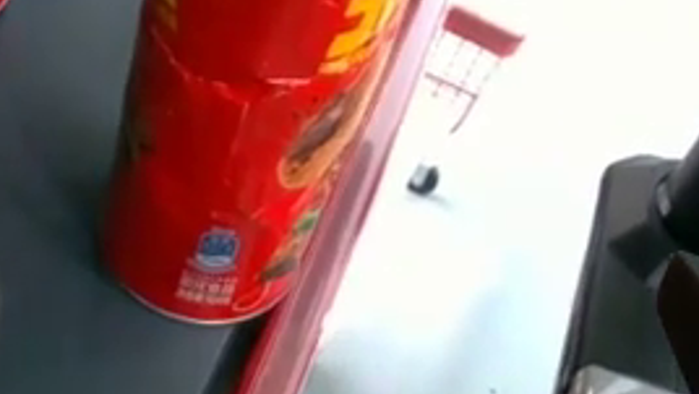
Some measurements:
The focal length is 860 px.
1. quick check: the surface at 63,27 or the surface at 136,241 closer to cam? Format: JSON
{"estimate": "surface at 136,241"}
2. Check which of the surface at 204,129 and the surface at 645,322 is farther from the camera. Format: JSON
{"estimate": "surface at 645,322"}
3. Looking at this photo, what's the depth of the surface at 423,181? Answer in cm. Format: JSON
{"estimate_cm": 167.4}
